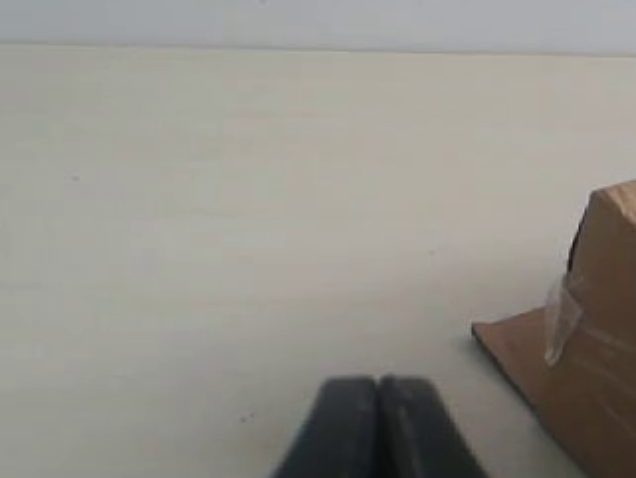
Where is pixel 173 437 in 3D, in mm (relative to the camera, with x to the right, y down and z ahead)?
(-54, 74, 376)

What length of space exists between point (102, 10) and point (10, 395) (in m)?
0.35

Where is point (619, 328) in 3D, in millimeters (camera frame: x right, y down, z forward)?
(101, 30, 323)

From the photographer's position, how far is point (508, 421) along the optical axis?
1.256 feet

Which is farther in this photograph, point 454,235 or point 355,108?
point 355,108

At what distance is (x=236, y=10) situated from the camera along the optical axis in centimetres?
67.1

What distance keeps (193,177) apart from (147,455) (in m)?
0.20

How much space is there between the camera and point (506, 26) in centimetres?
68.3

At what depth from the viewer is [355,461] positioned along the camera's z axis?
95 mm

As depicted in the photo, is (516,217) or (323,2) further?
(323,2)

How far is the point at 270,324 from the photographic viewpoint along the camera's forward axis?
43.2 centimetres

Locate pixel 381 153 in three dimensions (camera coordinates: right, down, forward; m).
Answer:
(0.037, -0.050, 0.565)

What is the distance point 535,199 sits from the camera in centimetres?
52.3

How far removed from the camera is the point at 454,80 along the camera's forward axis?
0.65 meters

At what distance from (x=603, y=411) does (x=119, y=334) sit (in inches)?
8.05

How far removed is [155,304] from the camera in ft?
1.46

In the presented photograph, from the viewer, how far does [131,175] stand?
0.54 meters

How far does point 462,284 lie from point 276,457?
0.444 feet

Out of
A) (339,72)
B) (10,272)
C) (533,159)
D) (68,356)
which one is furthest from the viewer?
(339,72)

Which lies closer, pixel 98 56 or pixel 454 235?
pixel 454 235

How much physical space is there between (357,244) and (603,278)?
17.7cm

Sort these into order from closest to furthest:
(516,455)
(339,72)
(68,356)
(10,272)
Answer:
(516,455)
(68,356)
(10,272)
(339,72)

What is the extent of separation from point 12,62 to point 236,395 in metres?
0.36
